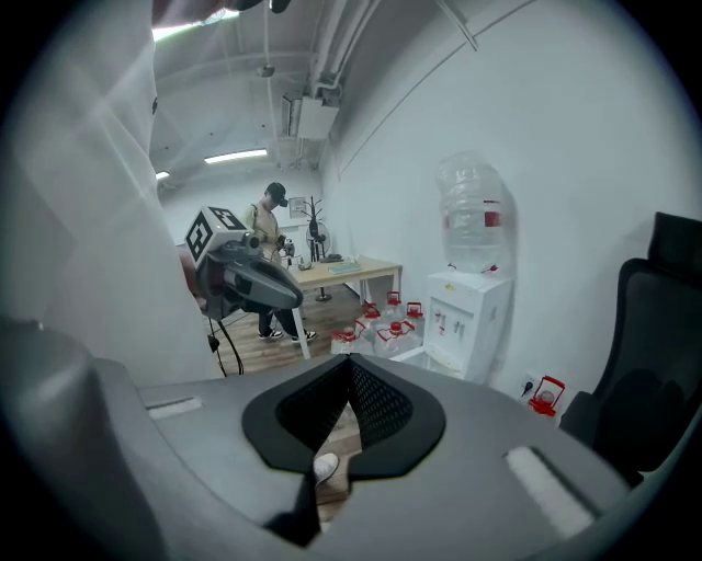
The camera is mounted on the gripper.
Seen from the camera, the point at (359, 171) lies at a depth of 190 centimetres.
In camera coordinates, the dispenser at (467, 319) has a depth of 58 centimetres.
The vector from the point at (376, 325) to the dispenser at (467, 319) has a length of 58 centimetres.
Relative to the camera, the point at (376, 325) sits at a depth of 104 centimetres.
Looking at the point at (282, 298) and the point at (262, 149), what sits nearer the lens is the point at (282, 298).
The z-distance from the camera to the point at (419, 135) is 90 centimetres.
